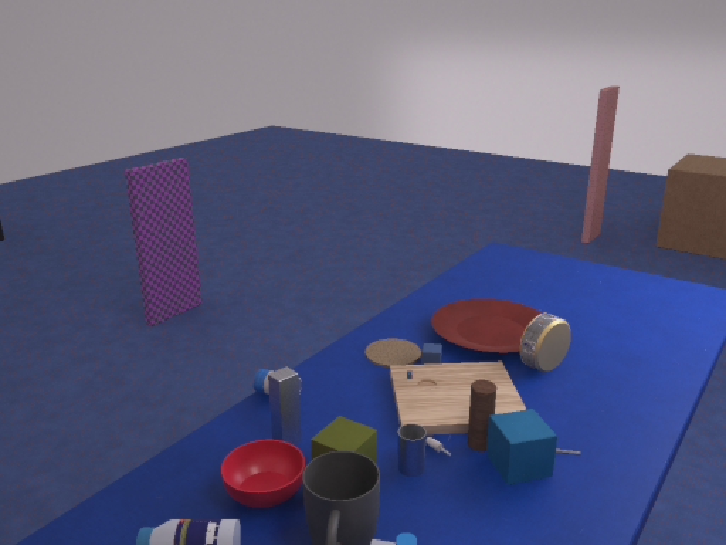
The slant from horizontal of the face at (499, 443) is 89 deg.
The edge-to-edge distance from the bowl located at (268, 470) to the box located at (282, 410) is 1 inch.
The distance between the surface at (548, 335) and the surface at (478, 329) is 7 inches.
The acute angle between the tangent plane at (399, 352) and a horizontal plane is 0 deg.
